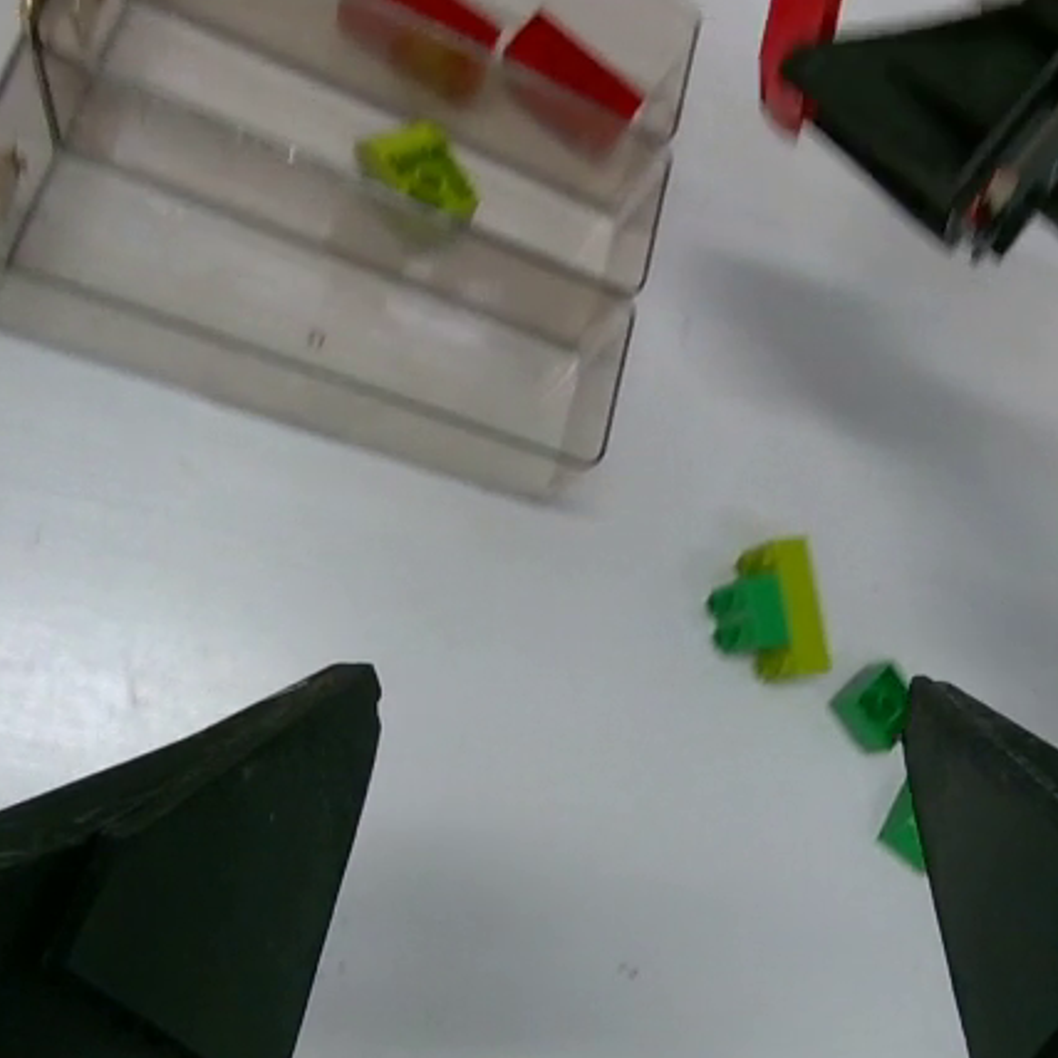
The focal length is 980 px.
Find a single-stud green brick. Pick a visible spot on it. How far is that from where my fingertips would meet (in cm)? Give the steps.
Where the fingertips would meet: at (634, 693), depth ≈ 14.9 cm
Single-stud green brick: at (749, 605), depth ≈ 43.1 cm
Forward = object depth − fingertip depth = 43.1 − 14.9 = 28.2 cm
Right of the fingertips ≈ 3.9 cm
Down from the fingertips ≈ -0.7 cm
Straight-line distance = √(forward² + right² + down²) = √(28.2² + 3.9² + (-0.7)²) = 28.5 cm
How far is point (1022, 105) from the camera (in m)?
0.300
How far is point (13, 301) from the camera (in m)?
0.352
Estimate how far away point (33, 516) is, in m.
0.342
